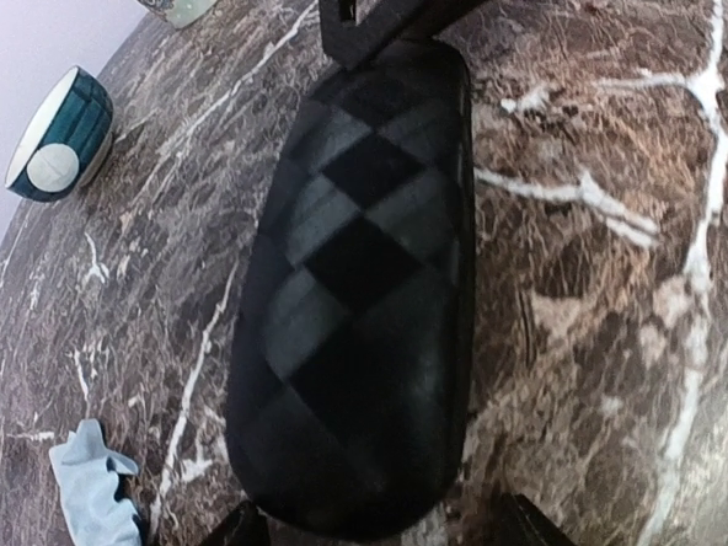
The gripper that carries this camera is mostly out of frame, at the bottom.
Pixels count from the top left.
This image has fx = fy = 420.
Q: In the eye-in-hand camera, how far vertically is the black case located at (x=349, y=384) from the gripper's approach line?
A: 3.6 centimetres up
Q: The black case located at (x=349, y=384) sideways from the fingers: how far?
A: 0.7 centimetres left
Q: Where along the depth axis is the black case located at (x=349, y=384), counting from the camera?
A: 8.5 centimetres
